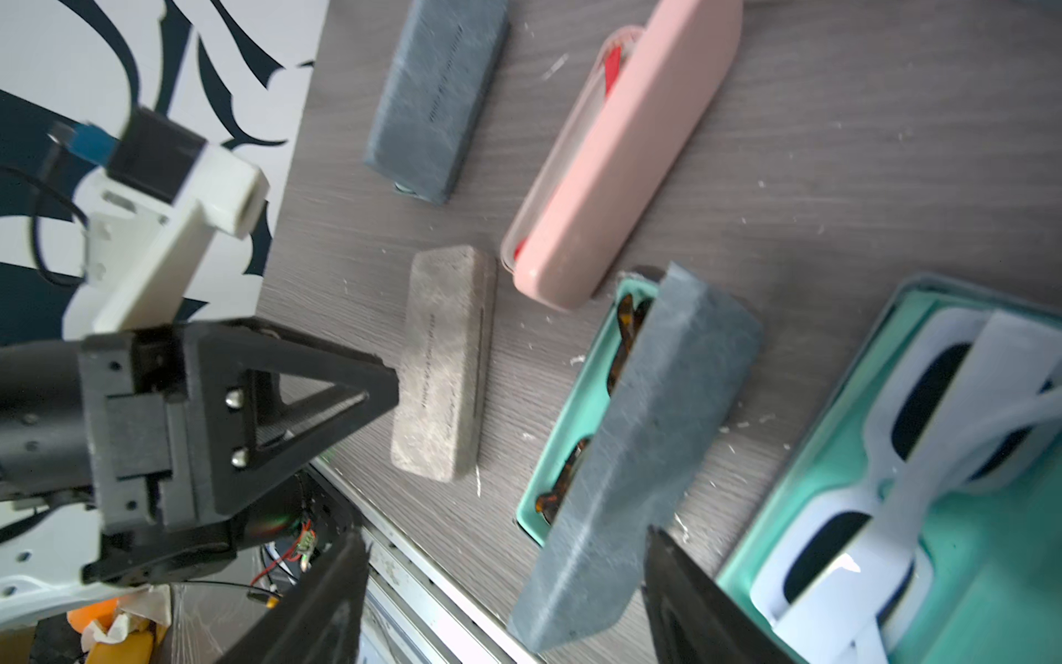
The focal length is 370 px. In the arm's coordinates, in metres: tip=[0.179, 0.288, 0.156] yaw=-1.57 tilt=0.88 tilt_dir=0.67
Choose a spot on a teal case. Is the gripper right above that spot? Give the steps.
Teal case: pixel (919, 460)
Spot straight below the gripper: (611, 501)
Error right in the image: about 0.095 m
Error up in the image: about 0.017 m
Image right, in the arm's axes = (cos(yaw), sin(yaw)) = (cos(-1.57), sin(-1.57)) = (0.001, -1.000)
Image up, in the arm's axes = (-sin(yaw), cos(yaw)) = (1.000, 0.001)
Move = error right * image right + error up * image up = 0.095 * (0.001, -1.000) + 0.017 * (1.000, 0.001) = (0.017, -0.095) m
Target = tip + move = (0.179, 0.288) + (0.017, -0.095) = (0.196, 0.193) m
Distance to move = sqrt(0.017^2 + (-0.095)^2) = 0.097 m
Lined up (within 0.02 m)? 0.097 >= 0.02, so no
